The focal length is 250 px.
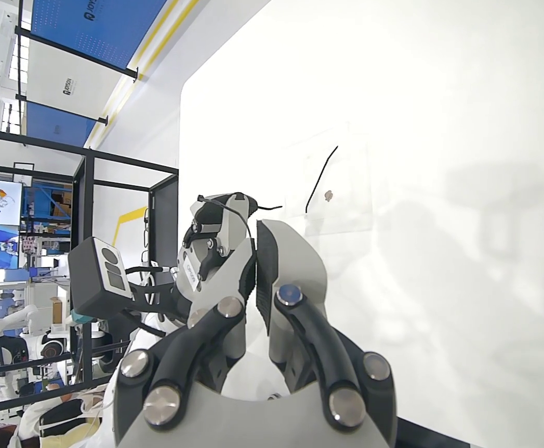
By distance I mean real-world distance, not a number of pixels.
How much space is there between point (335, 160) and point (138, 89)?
139.60 inches

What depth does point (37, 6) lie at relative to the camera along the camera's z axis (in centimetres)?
201.7

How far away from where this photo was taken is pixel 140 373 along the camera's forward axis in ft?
0.212

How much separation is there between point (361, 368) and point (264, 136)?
0.407 meters

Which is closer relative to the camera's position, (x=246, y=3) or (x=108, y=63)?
(x=246, y=3)

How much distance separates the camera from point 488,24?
223mm

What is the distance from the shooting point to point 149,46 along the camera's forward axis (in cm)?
279.2

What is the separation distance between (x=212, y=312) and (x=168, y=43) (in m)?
3.247

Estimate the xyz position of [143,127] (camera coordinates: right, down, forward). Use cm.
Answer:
(-144.9, -104.4, 271.2)

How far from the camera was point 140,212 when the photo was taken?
2.582 meters

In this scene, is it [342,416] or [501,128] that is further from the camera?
[501,128]

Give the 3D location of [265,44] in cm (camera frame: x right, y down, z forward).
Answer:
(-1.5, -32.3, 45.0)

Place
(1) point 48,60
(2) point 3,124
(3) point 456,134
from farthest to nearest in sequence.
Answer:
(2) point 3,124
(1) point 48,60
(3) point 456,134

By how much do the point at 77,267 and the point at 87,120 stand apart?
14.941ft

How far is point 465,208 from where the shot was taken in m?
0.232

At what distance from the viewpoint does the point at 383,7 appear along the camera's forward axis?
0.978 ft

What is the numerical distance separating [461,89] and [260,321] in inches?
15.43

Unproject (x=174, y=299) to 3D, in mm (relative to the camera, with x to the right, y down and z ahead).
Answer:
(-108, 85, 268)

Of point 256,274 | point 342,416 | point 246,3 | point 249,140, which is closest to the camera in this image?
point 342,416

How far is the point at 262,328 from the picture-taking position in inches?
15.74

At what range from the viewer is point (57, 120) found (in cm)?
340.1

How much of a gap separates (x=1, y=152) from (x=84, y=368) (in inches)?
157.63

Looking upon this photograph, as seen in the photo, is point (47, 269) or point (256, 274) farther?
point (47, 269)
